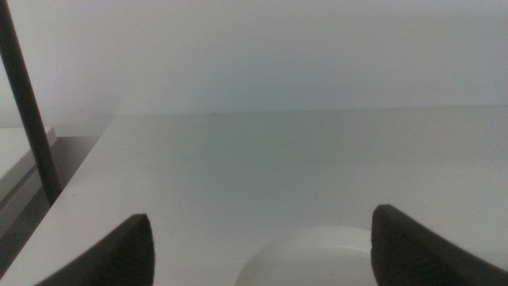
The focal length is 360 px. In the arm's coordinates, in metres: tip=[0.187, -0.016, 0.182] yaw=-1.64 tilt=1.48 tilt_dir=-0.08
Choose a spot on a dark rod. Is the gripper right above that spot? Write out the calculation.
Dark rod: pixel (13, 59)
Going straight down, the gripper lands: below the image
Error right in the image ≈ -0.263 m
Error up in the image ≈ 0.299 m
Image right, in the arm's axes = (cos(yaw), sin(yaw)) = (cos(-1.64), sin(-1.64)) = (-0.069, -0.998)
Image up, in the arm's axes = (-sin(yaw), cos(yaw)) = (0.998, -0.069)
Move = error right * image right + error up * image up = -0.263 * (-0.069, -0.998) + 0.299 * (0.998, -0.069) = (0.317, 0.242) m
New position = tip + move = (0.187, -0.016) + (0.317, 0.242) = (0.504, 0.226) m
Length of the move = sqrt(0.317^2 + 0.242^2) = 0.399 m
Lined up (within 0.02 m)? 0.399 >= 0.02, so no
